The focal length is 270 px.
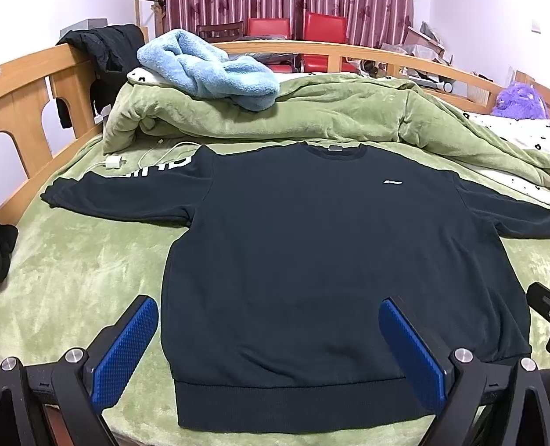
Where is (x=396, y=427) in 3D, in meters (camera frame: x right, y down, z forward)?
(0.131, 0.219, 0.204)

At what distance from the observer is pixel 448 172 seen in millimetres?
586

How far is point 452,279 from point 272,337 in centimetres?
28.0

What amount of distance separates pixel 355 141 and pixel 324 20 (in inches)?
70.09

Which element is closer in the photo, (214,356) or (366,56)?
(214,356)

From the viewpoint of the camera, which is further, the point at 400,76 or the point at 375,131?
the point at 400,76

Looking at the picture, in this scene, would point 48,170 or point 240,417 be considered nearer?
point 240,417

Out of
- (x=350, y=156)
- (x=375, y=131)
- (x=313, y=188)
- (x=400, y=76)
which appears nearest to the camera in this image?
(x=313, y=188)

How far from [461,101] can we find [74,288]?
1647 millimetres

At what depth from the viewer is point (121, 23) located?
1342 mm

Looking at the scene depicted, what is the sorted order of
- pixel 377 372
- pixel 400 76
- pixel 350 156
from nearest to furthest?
pixel 377 372
pixel 350 156
pixel 400 76

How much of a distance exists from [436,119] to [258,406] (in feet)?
2.744

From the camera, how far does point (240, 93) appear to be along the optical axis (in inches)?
25.20

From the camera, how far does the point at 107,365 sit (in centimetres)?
6.4

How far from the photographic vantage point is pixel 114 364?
68 mm

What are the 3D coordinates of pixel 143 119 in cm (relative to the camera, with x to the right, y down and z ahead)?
(-37.6, -29.7, 67.0)

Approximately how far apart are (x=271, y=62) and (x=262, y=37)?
330 millimetres

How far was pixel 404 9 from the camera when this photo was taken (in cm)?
171.7

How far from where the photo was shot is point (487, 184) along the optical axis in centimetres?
58.6

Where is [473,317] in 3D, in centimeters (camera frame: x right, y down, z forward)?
(27.5, 13.0, 28.1)

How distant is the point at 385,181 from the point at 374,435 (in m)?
0.491

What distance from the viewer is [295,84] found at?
2.495 ft

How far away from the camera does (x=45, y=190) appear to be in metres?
0.512
